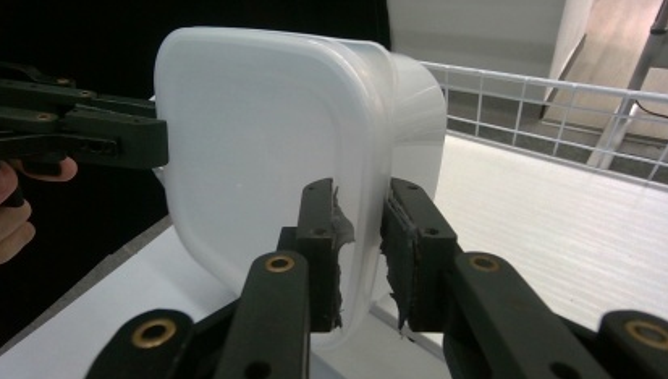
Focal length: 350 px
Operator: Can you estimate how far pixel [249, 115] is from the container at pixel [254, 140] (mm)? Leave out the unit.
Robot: 11
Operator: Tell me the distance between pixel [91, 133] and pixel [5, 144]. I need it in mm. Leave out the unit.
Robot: 33
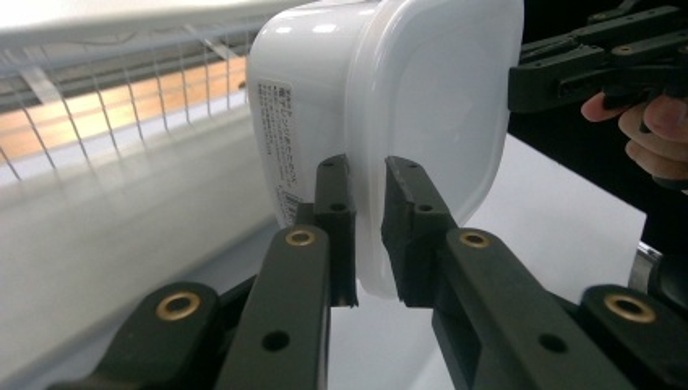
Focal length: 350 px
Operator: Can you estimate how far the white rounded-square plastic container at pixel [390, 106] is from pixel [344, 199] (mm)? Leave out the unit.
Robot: 47
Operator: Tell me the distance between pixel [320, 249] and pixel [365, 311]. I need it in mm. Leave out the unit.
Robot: 243
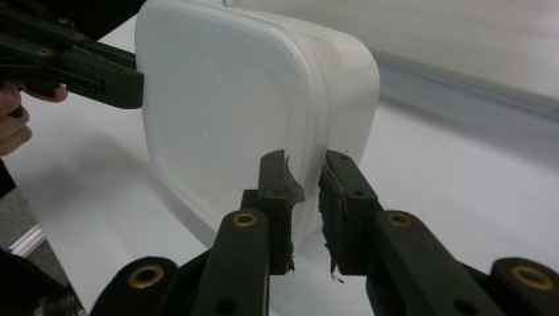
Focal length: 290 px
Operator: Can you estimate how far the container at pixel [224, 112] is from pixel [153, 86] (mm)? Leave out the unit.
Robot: 67
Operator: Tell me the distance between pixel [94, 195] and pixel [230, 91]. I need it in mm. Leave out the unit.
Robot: 204
